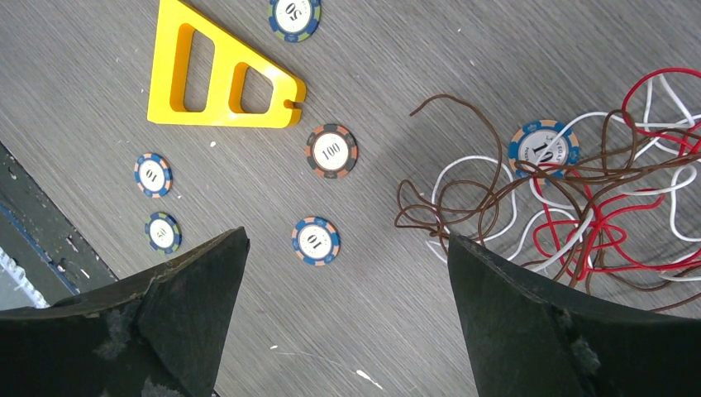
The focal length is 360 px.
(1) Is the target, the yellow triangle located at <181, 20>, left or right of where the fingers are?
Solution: left
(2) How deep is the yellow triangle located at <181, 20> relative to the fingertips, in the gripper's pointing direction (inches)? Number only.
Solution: 7.3
